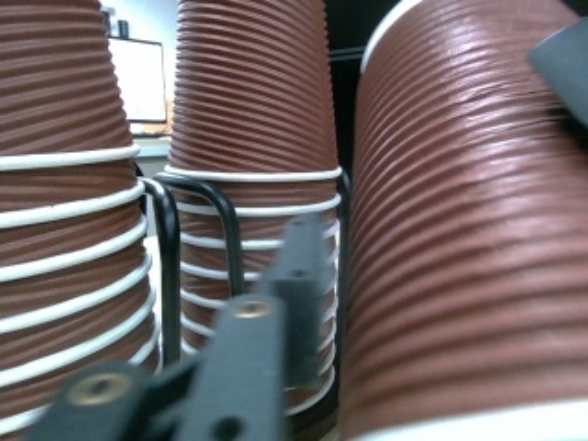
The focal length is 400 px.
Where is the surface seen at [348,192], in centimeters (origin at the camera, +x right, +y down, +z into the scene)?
(3.1, -1.6, 22.1)

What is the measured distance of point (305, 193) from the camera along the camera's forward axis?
17.6 cm

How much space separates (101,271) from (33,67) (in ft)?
0.195

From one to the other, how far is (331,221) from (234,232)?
0.056 metres

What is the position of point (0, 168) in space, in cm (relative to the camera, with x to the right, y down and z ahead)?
(-7.3, -1.3, 10.4)

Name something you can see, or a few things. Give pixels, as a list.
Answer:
- black wire holder (166, 267)

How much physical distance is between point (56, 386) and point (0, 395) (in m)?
0.012

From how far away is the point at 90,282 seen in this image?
12.2 centimetres

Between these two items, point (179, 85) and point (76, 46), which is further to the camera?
point (179, 85)

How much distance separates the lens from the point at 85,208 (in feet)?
0.382

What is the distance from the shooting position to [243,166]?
0.165 m

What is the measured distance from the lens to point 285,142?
6.70 inches

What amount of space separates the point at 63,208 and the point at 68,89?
0.116ft

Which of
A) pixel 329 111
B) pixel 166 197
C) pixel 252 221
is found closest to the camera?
pixel 166 197

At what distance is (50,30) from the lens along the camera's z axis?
0.116 m

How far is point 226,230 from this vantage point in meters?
0.161

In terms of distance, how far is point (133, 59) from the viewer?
1772mm

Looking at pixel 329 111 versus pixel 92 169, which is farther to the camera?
pixel 329 111
